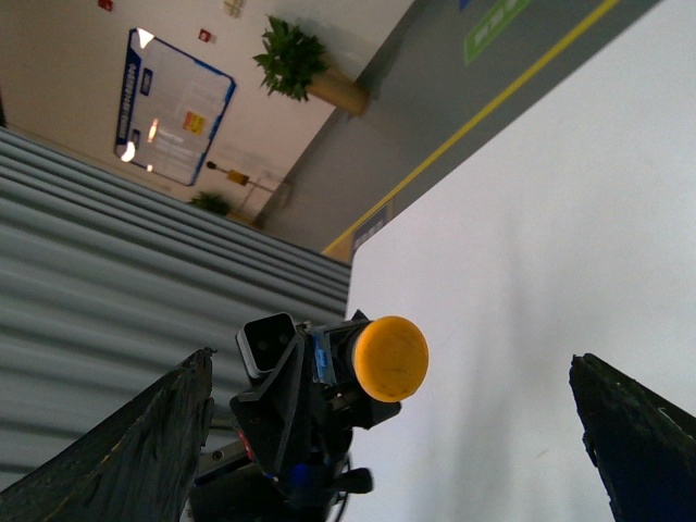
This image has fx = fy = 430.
- fingertip-to-yellow button distance: 6.8 cm.
